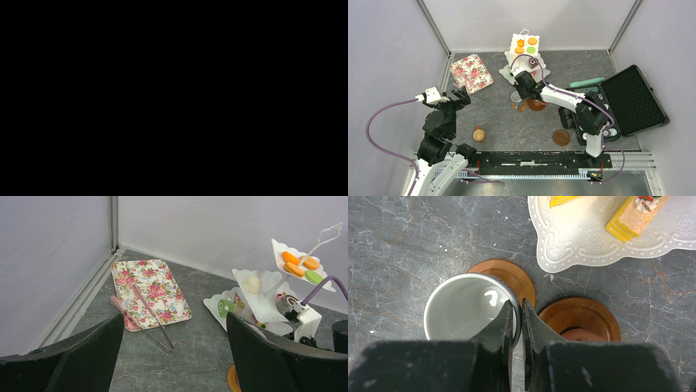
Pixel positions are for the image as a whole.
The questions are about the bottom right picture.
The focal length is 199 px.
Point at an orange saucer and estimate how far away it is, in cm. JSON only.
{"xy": [512, 273], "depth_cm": 22.4}
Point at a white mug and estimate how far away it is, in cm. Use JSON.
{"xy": [459, 309], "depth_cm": 16.6}
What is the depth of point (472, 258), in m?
0.227
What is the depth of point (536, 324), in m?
0.096
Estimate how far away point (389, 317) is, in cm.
23.2
